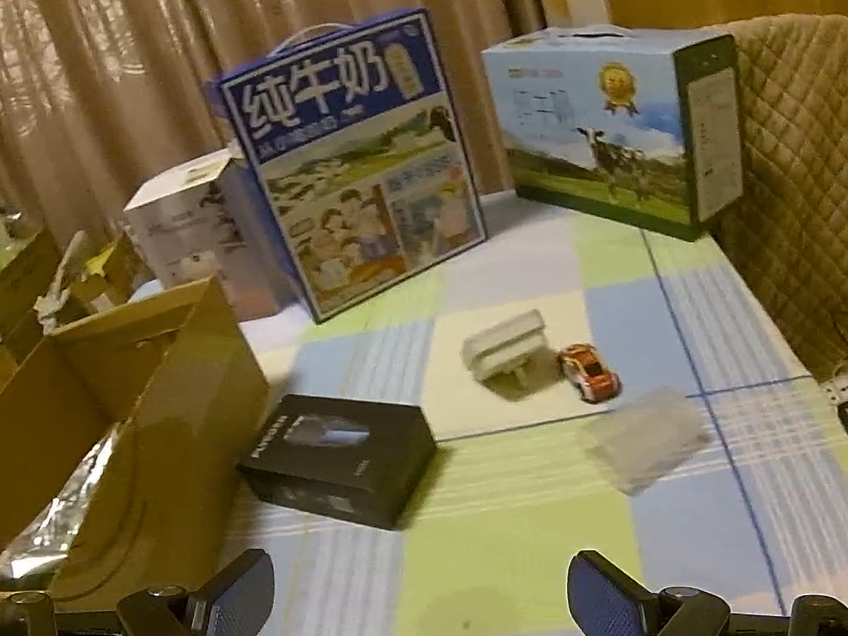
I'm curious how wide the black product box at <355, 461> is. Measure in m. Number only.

0.088

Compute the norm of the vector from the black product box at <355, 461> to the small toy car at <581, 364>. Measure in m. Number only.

0.185

